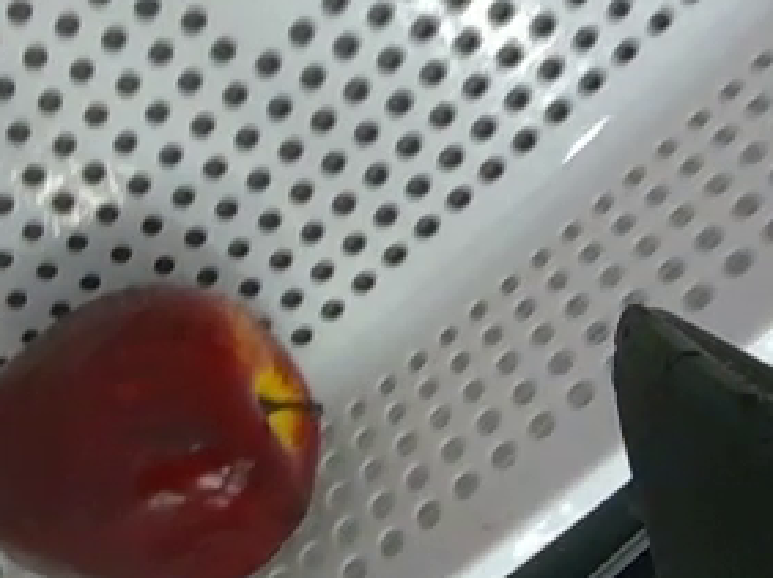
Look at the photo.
A gripper closing on the red apple seen at column 141, row 453 needs an opening of about 77 mm.
Measured from the camera, the red apple seen at column 141, row 453 is 236 mm away.
